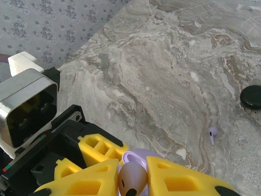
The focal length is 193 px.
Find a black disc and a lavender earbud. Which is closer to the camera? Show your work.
Black disc: at (255, 97), depth: about 34.3 cm
Lavender earbud: at (130, 181), depth: about 8.1 cm
Comparison: 8.1 < 34.3
Closer: lavender earbud
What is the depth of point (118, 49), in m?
0.61
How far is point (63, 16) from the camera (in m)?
0.67
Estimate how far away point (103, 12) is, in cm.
75.6
